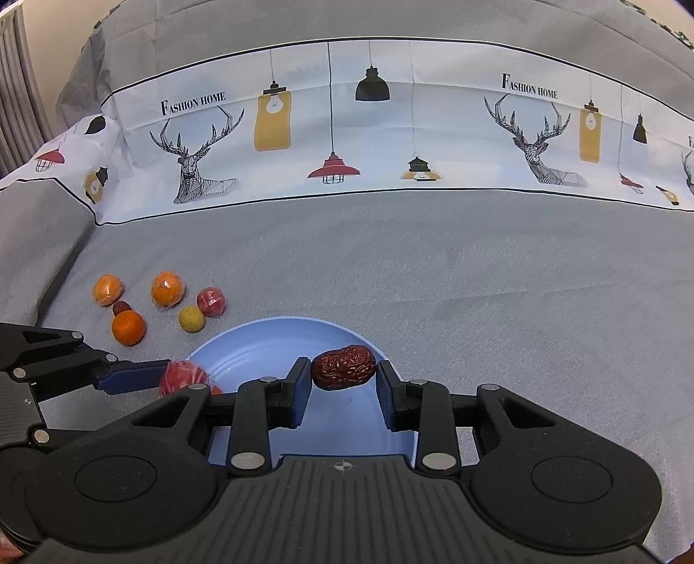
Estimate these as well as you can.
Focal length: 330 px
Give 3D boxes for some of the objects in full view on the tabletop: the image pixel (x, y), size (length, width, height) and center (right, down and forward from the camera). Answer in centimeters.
yellow round fruit: [191, 319]; [2.2, 2.2, 1.8]; [-15.3, 3.8, 29.4] cm

